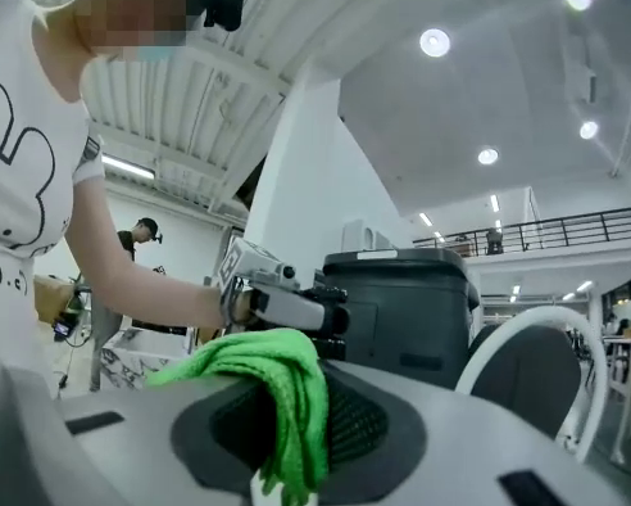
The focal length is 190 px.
(1) How far off is the point at (221, 118) from whoever took this picture? A rough figure will do.
Solution: It's roughly 178 cm from the lens.
(2) From where this photo was taken, how far away is the point at (263, 186)? A rough figure will do.
Solution: Approximately 76 cm.
(3) Camera distance of the point at (444, 243)? A rough figure will do.
Solution: 518 cm.
(4) Which of these two is further from the camera: the point at (332, 429), the point at (148, 367)?
Solution: The point at (148, 367) is farther.
(5) distance camera the point at (326, 267)
A rough figure will do.
Solution: Approximately 72 cm.
(6) In this picture, how far from the camera is the point at (425, 166)? A rough figure will do.
Solution: Estimated at 455 cm.
(7) Could you work out the distance between the point at (148, 367) and the point at (332, 429)? A rough figure will do.
Solution: Just about 86 cm.
